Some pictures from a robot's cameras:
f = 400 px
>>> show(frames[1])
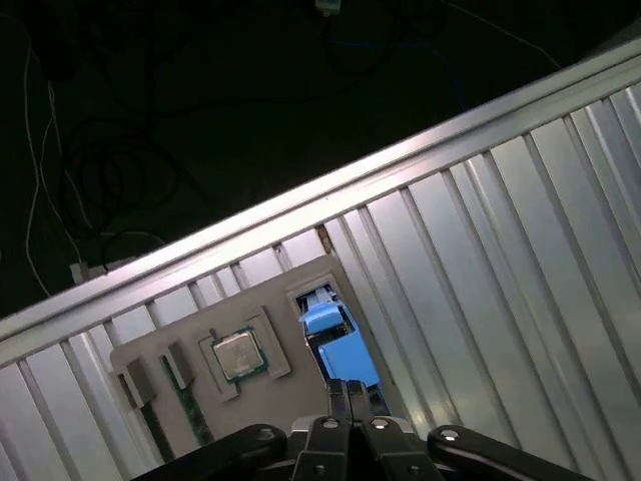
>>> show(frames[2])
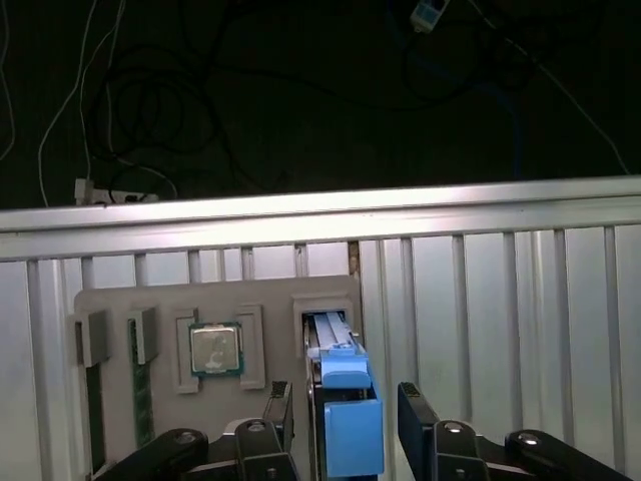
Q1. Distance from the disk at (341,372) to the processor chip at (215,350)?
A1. Approximately 15.4 centimeters

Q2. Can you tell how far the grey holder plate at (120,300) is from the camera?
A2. Approximately 28.4 centimeters

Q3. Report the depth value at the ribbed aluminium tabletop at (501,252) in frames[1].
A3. Approximately 34.6 centimeters

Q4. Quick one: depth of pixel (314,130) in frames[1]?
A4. Approximately 116.6 centimeters

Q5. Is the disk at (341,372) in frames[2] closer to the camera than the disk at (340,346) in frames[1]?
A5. Yep

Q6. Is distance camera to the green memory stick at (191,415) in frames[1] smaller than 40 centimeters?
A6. Yep

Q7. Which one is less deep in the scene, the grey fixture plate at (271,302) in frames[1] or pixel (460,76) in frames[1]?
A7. The grey fixture plate at (271,302) in frames[1]

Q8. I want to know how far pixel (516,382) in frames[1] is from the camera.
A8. Approximately 34.7 centimeters

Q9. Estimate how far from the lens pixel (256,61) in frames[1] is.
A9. Approximately 115.5 centimeters

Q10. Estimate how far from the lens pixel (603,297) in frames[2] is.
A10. Approximately 30.5 centimeters

